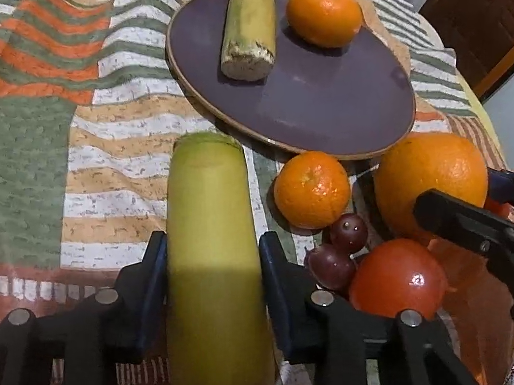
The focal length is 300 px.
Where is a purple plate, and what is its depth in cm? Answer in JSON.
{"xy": [342, 102], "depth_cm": 20.0}
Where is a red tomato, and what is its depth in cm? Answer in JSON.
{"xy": [400, 275], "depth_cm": 10.1}
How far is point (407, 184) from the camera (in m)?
0.120
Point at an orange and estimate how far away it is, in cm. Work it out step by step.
Location: (312, 191)
Endpoints: (288, 161), (336, 219)
Size in the image = √((336 - 288)² + (219 - 161)²) = 75 px
Physical size ≈ 3.5 cm
Depth = focal length · physical size / size in the image = 300 · 3.5 / 75 = 14.0 cm
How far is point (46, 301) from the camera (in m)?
0.102
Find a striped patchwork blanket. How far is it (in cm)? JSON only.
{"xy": [12, 111], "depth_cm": 14.4}
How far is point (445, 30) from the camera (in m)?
1.468
